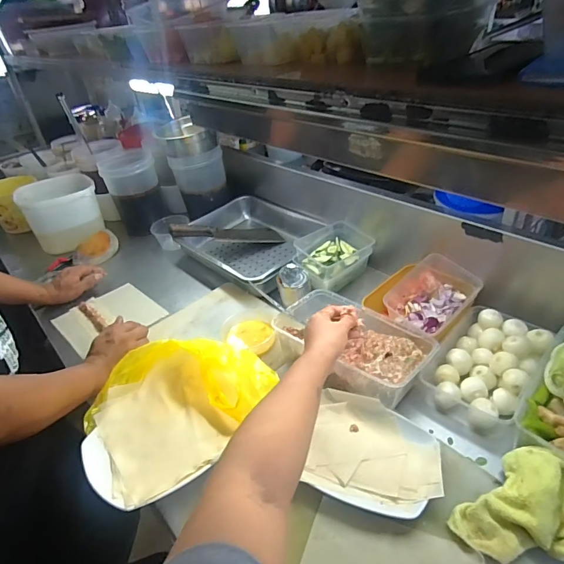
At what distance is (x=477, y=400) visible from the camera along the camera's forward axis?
0.64 meters

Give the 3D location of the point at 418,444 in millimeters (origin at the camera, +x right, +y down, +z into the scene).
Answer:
(196, 233, 577)

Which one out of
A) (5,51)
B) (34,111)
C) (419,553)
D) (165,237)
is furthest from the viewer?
(34,111)

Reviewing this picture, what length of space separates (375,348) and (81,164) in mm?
1136

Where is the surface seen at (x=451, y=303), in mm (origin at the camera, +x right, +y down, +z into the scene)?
(331, 42, 785)

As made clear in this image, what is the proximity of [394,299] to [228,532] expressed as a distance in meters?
0.59

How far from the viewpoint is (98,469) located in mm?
594

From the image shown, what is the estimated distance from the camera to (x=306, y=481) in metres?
0.56

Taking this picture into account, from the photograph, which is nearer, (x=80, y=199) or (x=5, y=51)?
(x=80, y=199)

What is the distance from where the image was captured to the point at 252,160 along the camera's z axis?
1.28 m

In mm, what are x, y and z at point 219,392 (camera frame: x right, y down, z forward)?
(-103, 182, 659)

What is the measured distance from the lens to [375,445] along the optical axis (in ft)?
1.94

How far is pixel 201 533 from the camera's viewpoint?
0.30m

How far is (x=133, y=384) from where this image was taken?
2.315 ft

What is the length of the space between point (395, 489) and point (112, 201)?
3.865 ft

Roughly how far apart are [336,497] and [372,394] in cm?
16.1

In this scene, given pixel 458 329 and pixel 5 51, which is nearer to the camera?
pixel 458 329

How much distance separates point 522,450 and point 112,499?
0.56 m

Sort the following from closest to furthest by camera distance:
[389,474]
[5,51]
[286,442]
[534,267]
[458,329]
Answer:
[286,442], [389,474], [458,329], [534,267], [5,51]

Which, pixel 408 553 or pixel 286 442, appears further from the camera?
pixel 408 553

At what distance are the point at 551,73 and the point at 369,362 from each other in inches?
18.50

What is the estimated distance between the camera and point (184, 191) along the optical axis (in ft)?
4.08

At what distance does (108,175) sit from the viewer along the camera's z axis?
4.154ft
